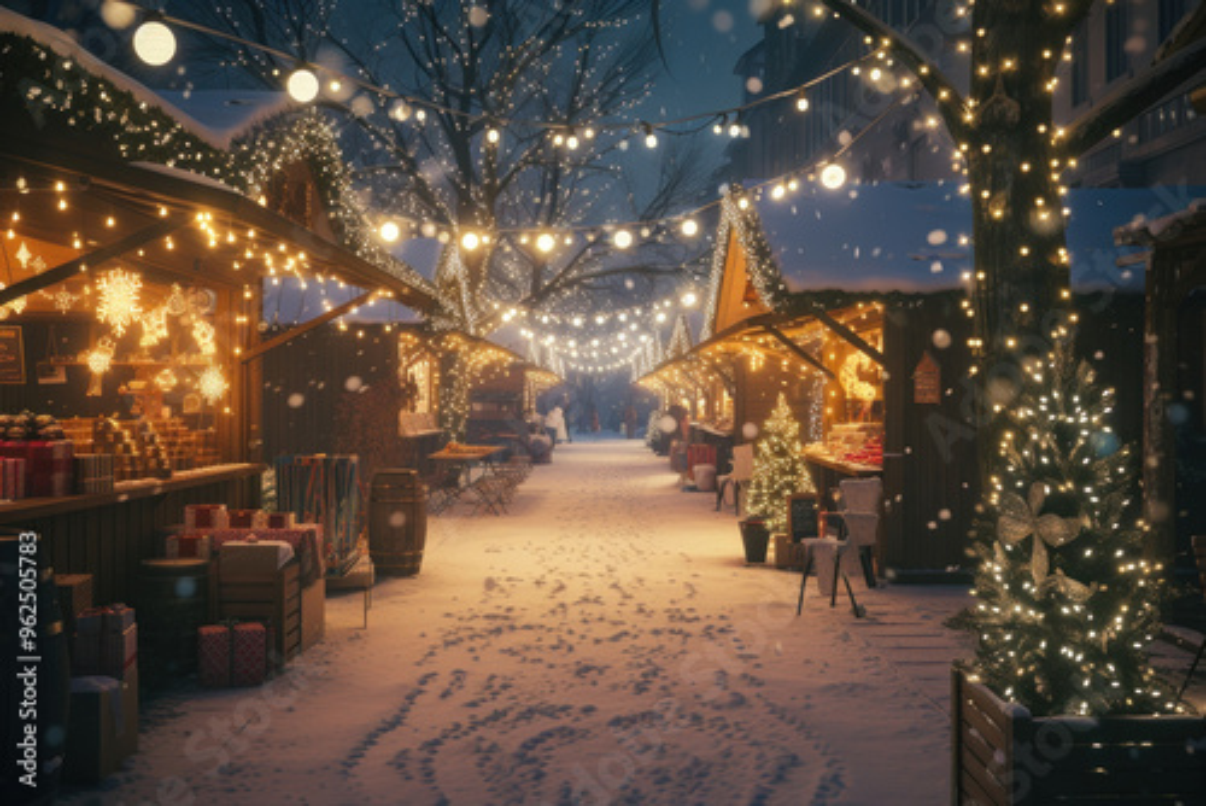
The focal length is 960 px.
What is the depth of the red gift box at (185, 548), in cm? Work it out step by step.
Edges: (164, 545), (210, 546)
Actual size: about 33.0 cm
Size in the image = sqrt((210 - 164)^2 + (546 - 545)^2) = 46 px
Distance from the camera = focal length * actual size / size in the image = 960 * 33.0 / 46 = 688.7 cm
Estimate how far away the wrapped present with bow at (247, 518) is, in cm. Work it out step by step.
Edges: (227, 518), (267, 518)
Actual size: about 32.8 cm
Size in the image = 267 - 227 = 40 px
Distance from the camera = focal length * actual size / size in the image = 960 * 32.8 / 40 = 787.2 cm
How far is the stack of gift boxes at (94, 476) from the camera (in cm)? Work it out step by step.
Edges: (73, 473), (114, 473)
Actual size: about 26.8 cm
Size in the image = 114 - 73 = 41 px
Distance from the camera = focal length * actual size / size in the image = 960 * 26.8 / 41 = 627.5 cm
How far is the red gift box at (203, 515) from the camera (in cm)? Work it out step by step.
Edges: (184, 518), (228, 516)
Actual size: about 35.6 cm
Size in the image = sqrt((228 - 184)^2 + (518 - 516)^2) = 44 px
Distance from the camera = focal length * actual size / size in the image = 960 * 35.6 / 44 = 776.7 cm
